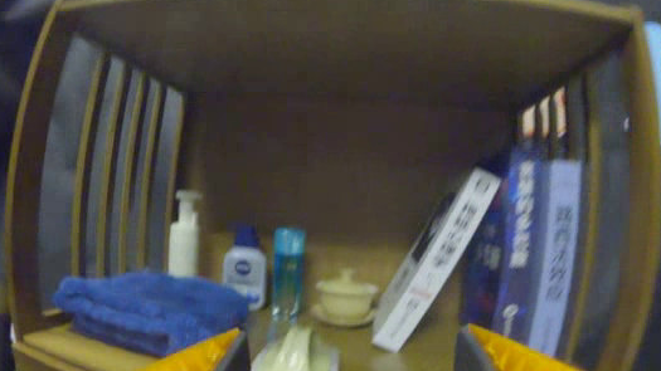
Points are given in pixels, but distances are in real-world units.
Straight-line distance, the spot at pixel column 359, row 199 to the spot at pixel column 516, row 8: 40.2 cm.
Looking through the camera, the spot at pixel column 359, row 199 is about 61.8 cm away.
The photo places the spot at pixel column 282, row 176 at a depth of 63.6 cm.
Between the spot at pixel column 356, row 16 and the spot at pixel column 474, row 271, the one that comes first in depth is the spot at pixel column 356, row 16.
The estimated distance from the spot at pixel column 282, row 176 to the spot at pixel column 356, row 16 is 34.9 cm.
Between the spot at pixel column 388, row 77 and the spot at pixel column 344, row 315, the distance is 35.1 cm.
